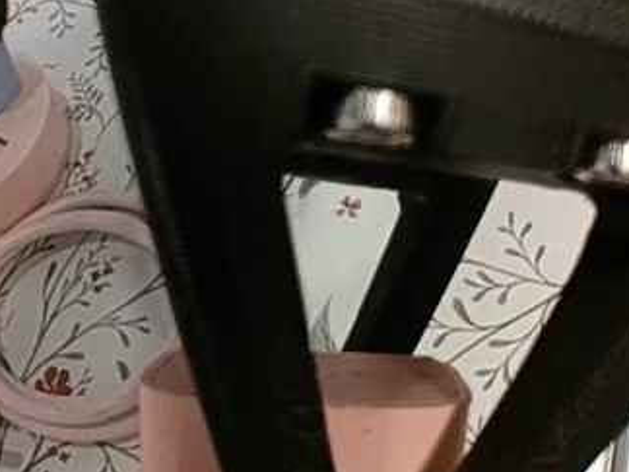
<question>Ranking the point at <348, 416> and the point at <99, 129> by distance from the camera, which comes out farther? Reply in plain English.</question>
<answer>the point at <99, 129></answer>
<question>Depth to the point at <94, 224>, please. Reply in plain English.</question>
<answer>Its depth is about 25.6 cm.</answer>
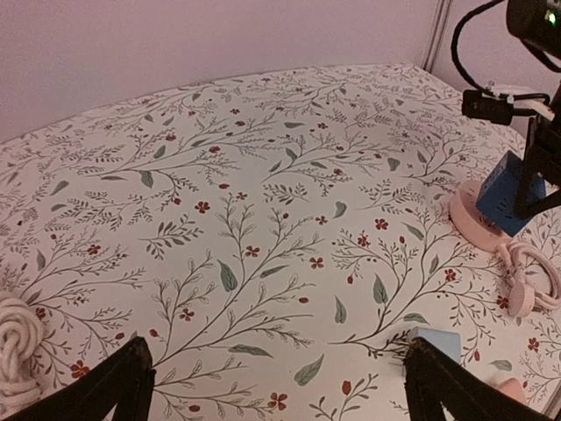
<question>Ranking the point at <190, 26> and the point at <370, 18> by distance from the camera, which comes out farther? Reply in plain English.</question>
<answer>the point at <370, 18></answer>
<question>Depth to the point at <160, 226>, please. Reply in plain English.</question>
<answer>Its depth is about 29.7 cm.</answer>
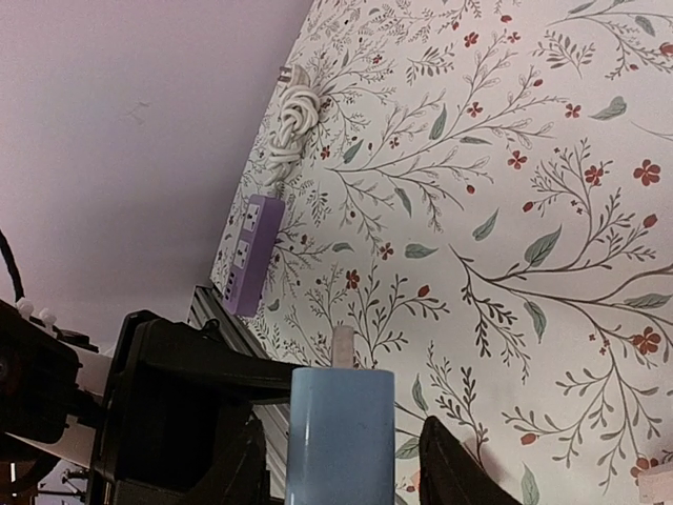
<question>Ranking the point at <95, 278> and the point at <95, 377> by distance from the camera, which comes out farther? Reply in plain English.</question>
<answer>the point at <95, 278></answer>
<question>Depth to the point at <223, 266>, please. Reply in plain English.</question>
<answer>Its depth is about 57.7 cm.</answer>
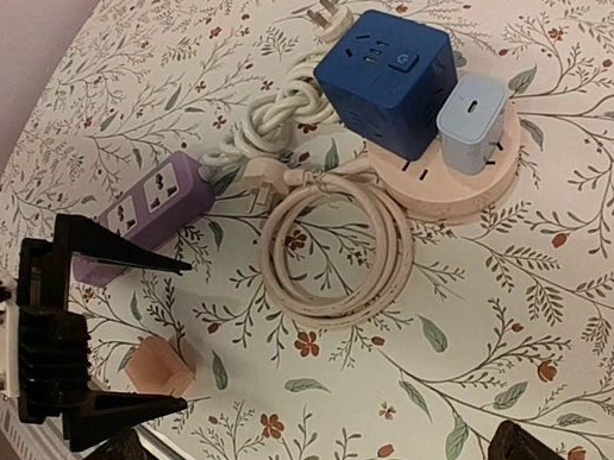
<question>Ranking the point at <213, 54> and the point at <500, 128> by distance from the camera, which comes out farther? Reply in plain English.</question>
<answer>the point at <213, 54></answer>
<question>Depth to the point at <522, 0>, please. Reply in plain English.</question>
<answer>Its depth is about 27.5 cm.</answer>
